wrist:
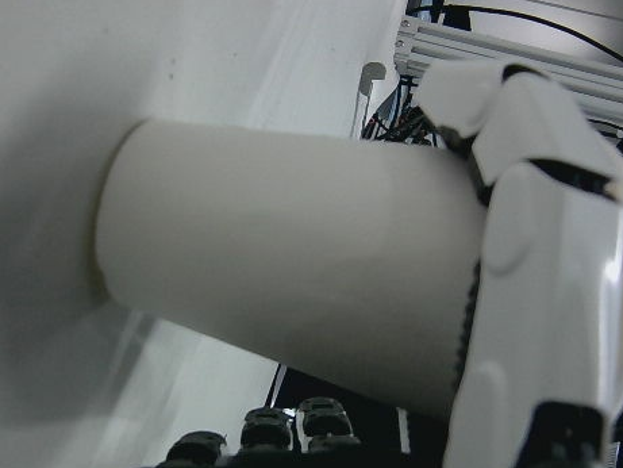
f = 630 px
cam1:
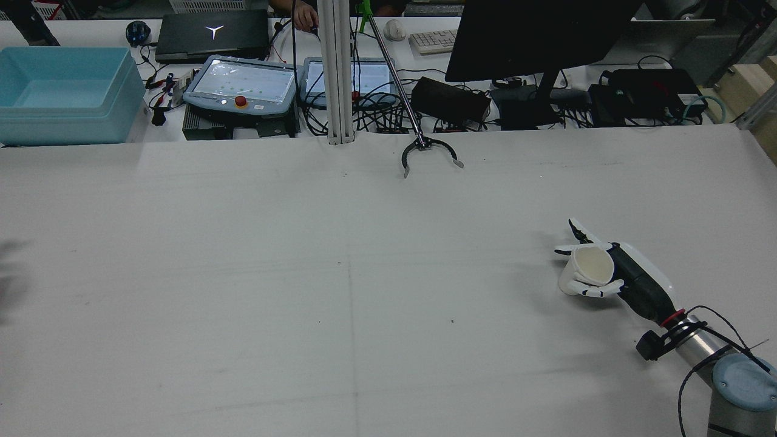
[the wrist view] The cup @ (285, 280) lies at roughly 123 millimeters from the camera.
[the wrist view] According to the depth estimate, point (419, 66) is 777 millimeters from the camera.
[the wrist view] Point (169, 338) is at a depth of 245 millimeters.
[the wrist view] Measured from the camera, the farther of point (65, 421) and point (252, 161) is point (65, 421).
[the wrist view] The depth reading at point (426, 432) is 129 millimeters.
